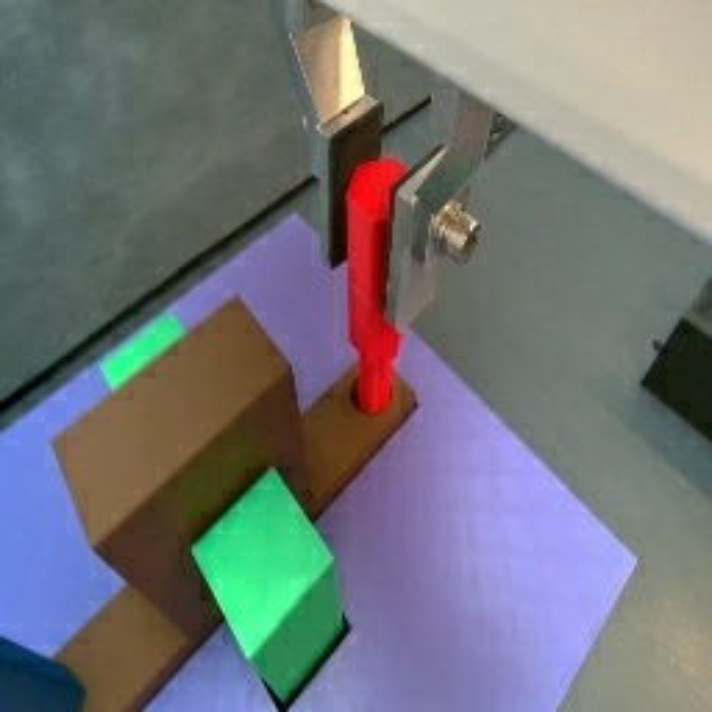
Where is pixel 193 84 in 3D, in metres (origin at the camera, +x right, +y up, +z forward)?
(-0.119, 0.159, 0.334)

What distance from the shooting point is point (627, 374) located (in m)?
0.28

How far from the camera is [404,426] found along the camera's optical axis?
8.12 inches

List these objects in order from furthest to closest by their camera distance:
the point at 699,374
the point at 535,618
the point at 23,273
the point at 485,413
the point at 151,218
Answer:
the point at 151,218
the point at 23,273
the point at 699,374
the point at 485,413
the point at 535,618

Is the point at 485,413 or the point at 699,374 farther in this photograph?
the point at 699,374

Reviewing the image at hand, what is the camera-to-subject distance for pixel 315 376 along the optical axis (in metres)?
0.22

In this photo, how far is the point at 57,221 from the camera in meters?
0.30

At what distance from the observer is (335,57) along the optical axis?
0.12 metres

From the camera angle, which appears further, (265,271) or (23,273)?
(23,273)

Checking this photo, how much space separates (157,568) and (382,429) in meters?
0.10

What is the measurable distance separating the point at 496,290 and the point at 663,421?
120mm

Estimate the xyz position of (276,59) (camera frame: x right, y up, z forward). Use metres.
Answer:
(-0.059, 0.188, 0.363)

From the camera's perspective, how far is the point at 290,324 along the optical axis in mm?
239

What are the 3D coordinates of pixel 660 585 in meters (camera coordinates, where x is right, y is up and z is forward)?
(0.159, -0.086, 0.218)

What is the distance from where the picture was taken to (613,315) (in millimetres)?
303

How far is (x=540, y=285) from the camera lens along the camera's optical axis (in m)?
0.32

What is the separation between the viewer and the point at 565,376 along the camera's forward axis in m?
0.28

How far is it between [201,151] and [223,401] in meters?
0.27

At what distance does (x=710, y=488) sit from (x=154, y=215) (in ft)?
1.25

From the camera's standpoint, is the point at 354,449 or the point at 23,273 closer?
the point at 354,449

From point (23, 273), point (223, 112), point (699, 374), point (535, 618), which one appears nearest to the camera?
point (535, 618)

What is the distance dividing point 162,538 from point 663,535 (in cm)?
24.8

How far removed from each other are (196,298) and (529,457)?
188 mm
